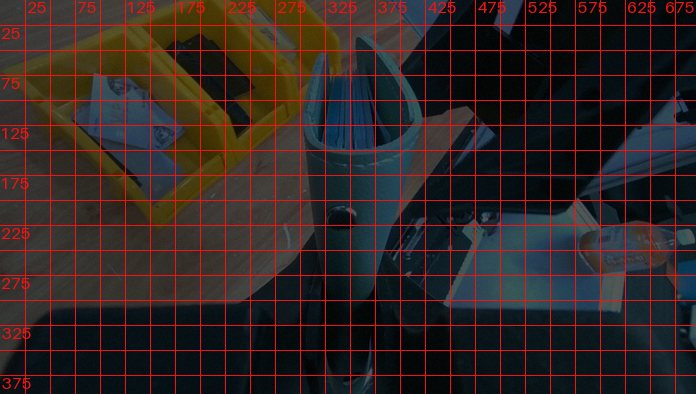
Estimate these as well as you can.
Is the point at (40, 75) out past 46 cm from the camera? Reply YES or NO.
NO
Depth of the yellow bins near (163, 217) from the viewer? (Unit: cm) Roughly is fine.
It's about 37 cm away.
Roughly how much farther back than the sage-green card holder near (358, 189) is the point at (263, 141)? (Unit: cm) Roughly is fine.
Roughly 43 cm.
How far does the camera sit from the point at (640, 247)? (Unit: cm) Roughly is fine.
Close to 75 cm.
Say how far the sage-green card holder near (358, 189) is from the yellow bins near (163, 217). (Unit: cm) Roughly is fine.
I'd say 36 cm.
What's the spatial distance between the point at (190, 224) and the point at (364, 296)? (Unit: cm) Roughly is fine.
That's roughly 37 cm.
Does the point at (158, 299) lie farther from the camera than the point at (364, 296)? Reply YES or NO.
YES
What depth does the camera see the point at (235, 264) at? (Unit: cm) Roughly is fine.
About 43 cm.
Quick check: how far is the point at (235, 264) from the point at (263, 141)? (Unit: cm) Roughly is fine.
They're about 18 cm apart.
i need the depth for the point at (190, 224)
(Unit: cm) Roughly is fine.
Looks like 41 cm.
